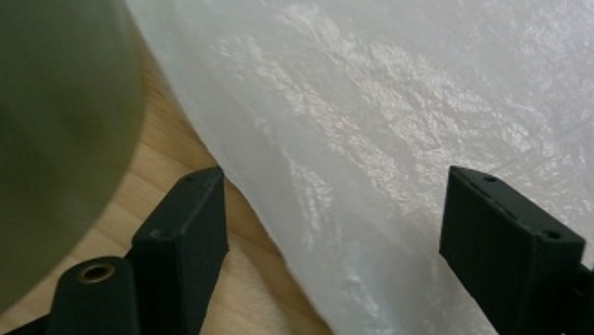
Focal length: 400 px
What's the depth to the surface at (x=583, y=315)? Give it in m. 0.063 m
What's the depth to the white plastic bag @ (x=478, y=91)? Give it in m. 0.130 m
What's the depth to the green bucket @ (x=15, y=126)? Give it in m. 0.077 m
What's the depth to the surface at (x=141, y=259)? Give it in m. 0.066 m
